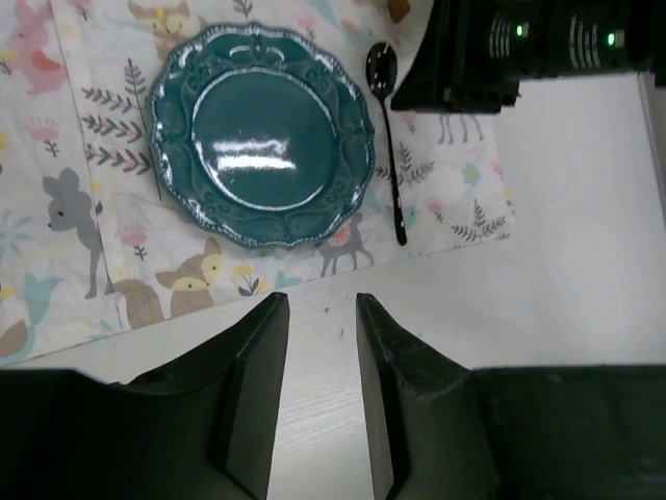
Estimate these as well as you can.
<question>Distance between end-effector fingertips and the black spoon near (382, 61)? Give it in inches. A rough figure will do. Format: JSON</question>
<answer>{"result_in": 14}</answer>
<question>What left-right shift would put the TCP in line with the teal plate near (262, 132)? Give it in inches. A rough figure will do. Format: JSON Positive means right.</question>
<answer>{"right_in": -2}</answer>
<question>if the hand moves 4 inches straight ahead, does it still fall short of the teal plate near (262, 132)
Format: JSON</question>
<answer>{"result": true}</answer>
